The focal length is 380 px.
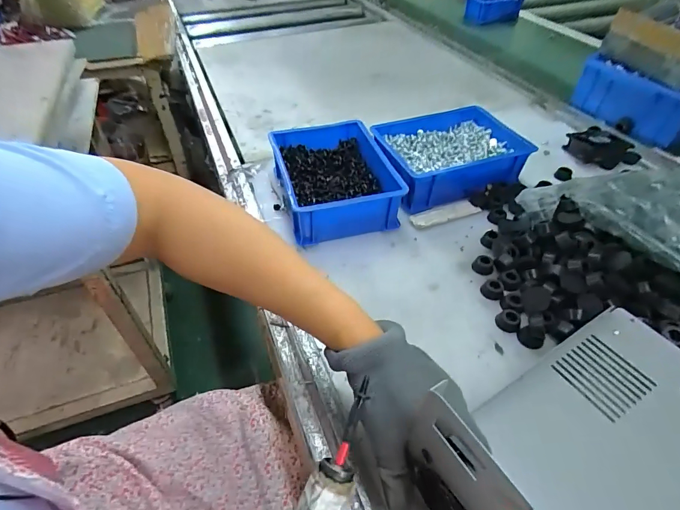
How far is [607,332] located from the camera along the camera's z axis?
367 millimetres

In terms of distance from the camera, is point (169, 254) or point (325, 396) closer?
point (169, 254)

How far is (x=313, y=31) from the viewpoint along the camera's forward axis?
1.18 metres

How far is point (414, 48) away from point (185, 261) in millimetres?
939

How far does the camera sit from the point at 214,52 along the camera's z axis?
1001mm

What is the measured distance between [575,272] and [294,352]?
0.31 metres

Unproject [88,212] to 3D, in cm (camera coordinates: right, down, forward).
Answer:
(-16.1, -2.7, 23.7)

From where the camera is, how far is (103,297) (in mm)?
692

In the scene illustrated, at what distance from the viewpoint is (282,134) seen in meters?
0.57

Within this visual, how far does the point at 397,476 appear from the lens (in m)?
0.26

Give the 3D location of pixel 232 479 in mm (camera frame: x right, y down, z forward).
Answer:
(-108, 225, 371)

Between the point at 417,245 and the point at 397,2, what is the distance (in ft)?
3.90

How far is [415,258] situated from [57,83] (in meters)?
0.90

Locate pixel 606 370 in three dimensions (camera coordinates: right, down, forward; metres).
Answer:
(0.234, 0.103, 0.347)

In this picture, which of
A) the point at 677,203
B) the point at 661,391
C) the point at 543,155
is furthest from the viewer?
the point at 543,155

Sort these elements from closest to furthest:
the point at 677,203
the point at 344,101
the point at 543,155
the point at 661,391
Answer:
the point at 661,391
the point at 677,203
the point at 543,155
the point at 344,101

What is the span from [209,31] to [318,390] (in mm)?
1261

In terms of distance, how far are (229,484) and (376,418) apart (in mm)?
210

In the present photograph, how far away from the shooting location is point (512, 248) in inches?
18.41

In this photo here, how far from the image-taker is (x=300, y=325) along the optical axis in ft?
0.98

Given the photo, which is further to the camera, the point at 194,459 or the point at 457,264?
the point at 457,264

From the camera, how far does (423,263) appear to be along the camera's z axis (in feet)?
1.54

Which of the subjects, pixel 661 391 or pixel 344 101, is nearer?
pixel 661 391
